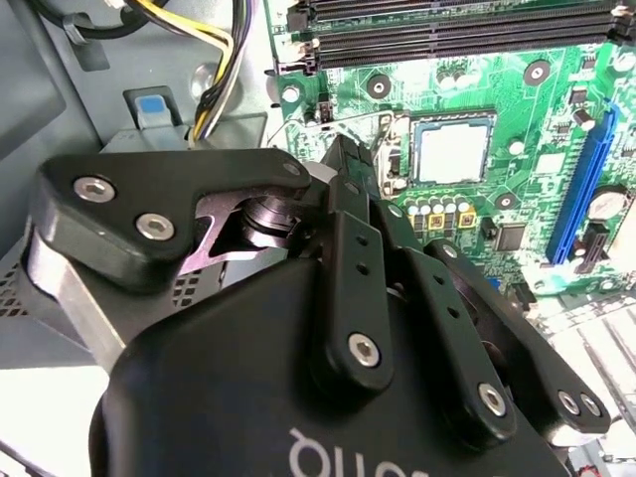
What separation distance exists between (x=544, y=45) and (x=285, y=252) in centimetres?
15.3

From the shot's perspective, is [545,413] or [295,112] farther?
[295,112]

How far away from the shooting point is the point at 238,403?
5.7cm

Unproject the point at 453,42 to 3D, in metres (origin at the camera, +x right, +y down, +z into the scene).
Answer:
(0.062, -0.087, 0.175)

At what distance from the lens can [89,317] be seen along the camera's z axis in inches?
2.76

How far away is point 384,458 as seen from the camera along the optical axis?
0.06 meters

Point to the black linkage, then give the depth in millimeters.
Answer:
[339, 298], 76 millimeters

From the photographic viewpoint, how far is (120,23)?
18.6cm

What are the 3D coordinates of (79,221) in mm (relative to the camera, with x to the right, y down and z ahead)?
(-40, -3, 66)

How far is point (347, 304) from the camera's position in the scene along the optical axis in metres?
0.08

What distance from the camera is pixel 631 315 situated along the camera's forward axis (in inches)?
10.59

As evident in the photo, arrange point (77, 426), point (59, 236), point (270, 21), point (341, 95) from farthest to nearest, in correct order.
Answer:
1. point (341, 95)
2. point (270, 21)
3. point (77, 426)
4. point (59, 236)

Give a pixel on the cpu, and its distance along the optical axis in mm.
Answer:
(453,149), 208 mm

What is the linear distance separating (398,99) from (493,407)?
0.16 m

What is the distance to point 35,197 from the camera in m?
0.07

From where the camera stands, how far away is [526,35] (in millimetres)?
173

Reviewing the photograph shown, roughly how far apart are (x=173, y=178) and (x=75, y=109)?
0.538 ft

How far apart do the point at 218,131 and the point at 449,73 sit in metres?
0.12
